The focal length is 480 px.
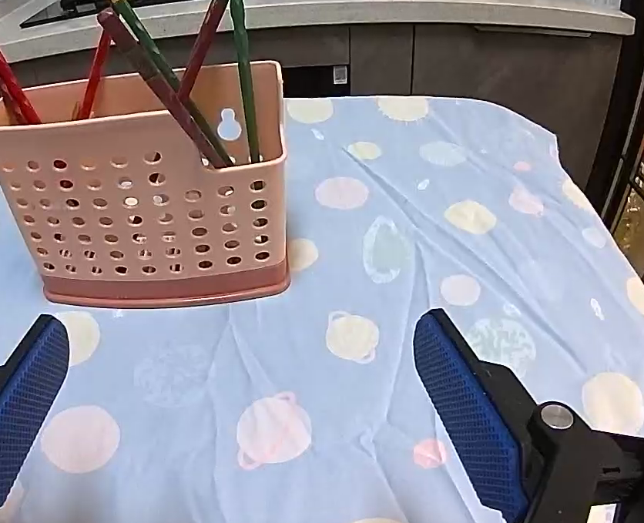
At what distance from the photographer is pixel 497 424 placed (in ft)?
0.28

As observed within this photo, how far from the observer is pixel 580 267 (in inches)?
13.86

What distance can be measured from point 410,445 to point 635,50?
1.03m

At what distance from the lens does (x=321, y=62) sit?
2.628ft

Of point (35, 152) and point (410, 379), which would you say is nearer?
point (35, 152)

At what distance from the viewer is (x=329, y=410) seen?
0.879 ft

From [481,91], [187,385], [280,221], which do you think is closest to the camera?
[187,385]

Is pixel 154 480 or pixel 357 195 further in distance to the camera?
pixel 357 195

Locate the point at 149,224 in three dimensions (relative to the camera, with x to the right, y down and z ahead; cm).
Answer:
(-10.4, -2.1, 27.5)

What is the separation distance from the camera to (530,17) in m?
0.76

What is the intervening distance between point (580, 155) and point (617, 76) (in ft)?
0.70

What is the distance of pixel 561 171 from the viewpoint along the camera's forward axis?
45.6 cm

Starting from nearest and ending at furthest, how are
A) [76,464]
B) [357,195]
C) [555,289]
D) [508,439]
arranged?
[508,439] → [76,464] → [555,289] → [357,195]

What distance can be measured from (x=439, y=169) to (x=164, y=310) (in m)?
0.29

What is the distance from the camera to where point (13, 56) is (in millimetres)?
687

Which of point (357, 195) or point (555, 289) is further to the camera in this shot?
point (357, 195)

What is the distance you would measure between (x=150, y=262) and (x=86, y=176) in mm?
74

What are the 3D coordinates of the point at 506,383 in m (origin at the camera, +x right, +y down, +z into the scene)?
(0.039, 0.026, 0.093)

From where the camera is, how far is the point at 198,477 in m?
0.23

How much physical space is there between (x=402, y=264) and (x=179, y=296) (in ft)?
0.54

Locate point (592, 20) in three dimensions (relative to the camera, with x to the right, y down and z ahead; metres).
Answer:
(0.575, -0.453, 0.772)

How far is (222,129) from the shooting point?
303 mm

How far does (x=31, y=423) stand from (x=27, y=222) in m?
0.23
